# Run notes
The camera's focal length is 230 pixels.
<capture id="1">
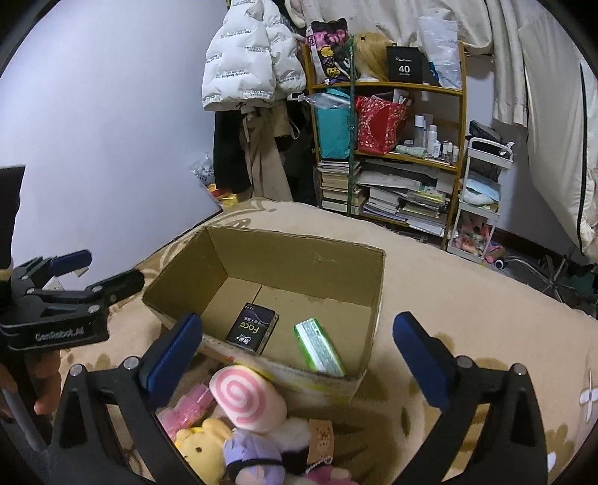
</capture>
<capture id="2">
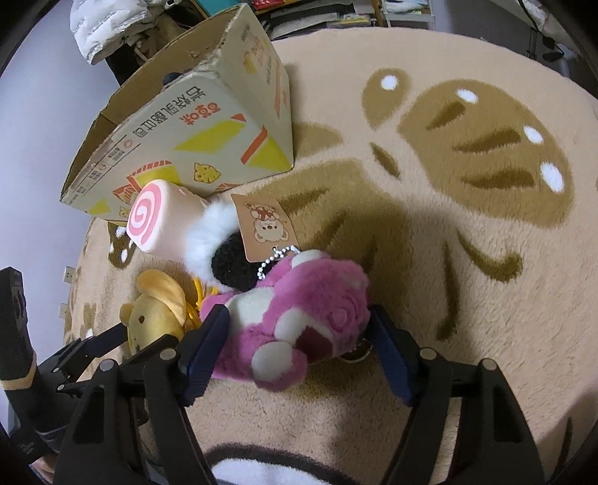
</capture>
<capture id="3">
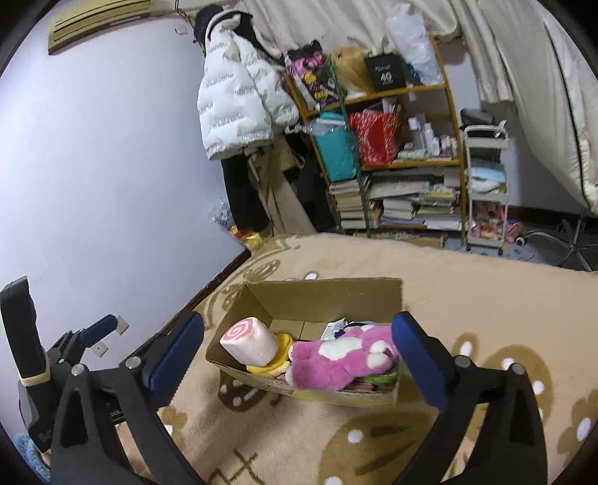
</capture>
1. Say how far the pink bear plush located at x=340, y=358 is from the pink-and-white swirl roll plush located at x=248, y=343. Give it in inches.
4.8
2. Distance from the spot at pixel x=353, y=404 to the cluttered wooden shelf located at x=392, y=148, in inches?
38.9
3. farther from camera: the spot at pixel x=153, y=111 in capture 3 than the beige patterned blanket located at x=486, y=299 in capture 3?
yes
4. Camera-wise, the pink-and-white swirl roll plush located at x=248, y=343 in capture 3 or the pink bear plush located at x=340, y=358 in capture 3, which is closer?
pink bear plush
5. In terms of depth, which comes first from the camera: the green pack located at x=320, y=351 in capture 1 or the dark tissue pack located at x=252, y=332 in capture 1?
green pack
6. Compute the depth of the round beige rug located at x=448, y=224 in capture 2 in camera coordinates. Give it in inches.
4.7
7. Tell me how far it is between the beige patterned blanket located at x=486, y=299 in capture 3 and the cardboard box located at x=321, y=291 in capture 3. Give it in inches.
11.4
